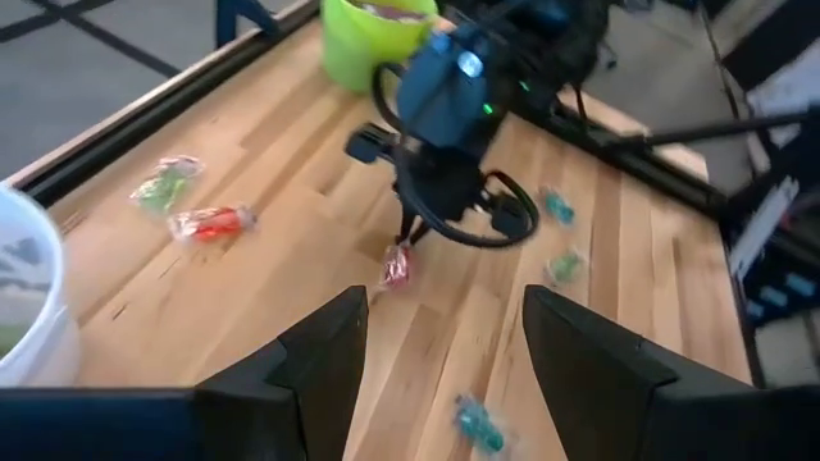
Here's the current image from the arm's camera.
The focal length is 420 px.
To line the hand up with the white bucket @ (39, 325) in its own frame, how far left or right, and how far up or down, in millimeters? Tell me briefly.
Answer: Move 187 millimetres left and 52 millimetres down.
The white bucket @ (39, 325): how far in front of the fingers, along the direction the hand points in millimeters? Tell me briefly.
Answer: 71 millimetres or so.
